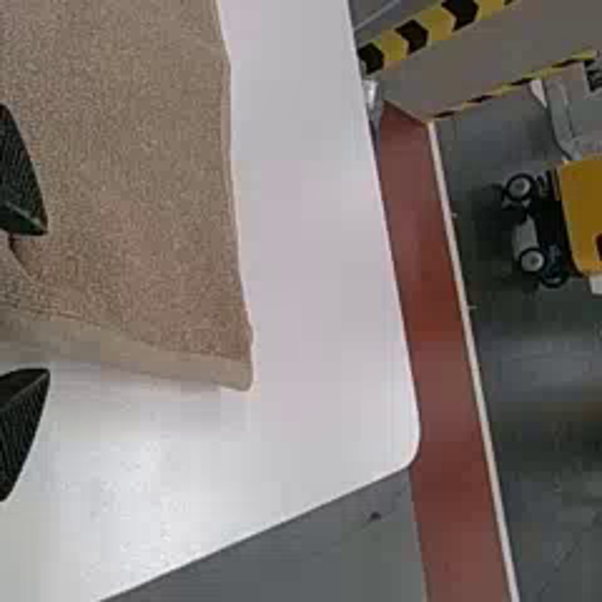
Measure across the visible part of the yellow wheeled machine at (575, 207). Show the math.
Real span ~ 73.9 cm
Endpoints: (567, 164), (589, 275)
Span in the image = sqrt((589 - 567)**2 + (275 - 164)**2) = 113 px
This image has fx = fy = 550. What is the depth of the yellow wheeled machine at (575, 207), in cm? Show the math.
Distance from the camera = focal length * real span / span in the image = 550 * 73.9 / 113 = 359.7 cm
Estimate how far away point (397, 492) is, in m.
2.006
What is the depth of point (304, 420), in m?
0.365
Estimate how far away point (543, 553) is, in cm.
312.4
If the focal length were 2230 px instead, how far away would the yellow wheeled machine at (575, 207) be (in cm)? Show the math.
Distance from the camera = focal length * real span / span in the image = 2230 * 73.9 / 113 = 1458.4 cm
